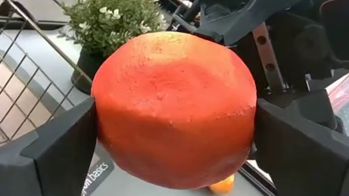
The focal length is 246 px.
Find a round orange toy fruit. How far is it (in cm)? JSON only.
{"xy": [173, 110], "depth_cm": 8.5}
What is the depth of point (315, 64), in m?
0.161
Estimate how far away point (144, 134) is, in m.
0.087
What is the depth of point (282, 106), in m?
0.149
